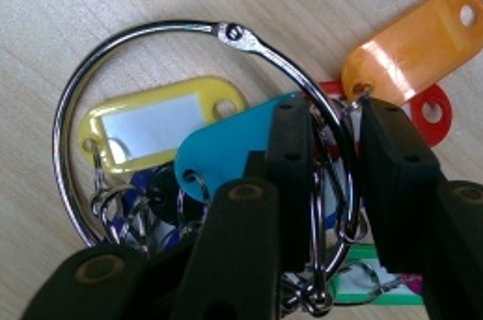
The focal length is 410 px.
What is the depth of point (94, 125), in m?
0.12
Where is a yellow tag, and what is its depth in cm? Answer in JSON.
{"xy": [138, 127], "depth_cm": 10.9}
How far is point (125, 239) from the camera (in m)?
0.10
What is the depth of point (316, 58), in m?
0.12
